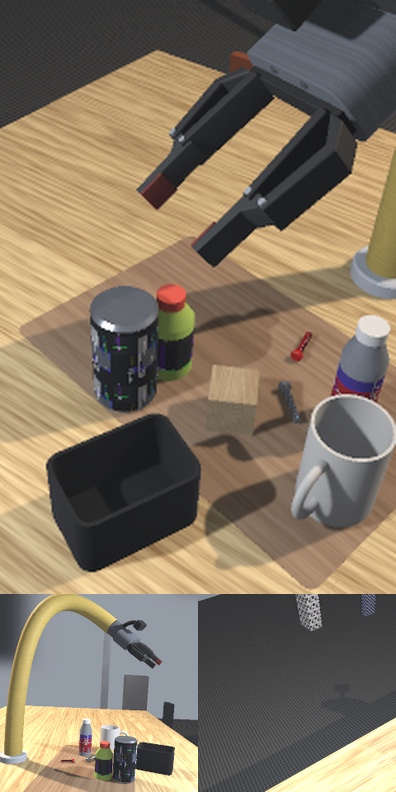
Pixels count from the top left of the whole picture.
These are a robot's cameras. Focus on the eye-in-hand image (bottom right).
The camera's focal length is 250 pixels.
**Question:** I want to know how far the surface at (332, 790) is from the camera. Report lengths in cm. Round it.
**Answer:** 49

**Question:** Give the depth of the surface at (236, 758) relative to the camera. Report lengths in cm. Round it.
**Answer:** 147

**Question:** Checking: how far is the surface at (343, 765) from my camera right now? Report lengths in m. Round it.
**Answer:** 0.53

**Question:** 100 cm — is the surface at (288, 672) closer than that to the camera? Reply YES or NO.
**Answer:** NO

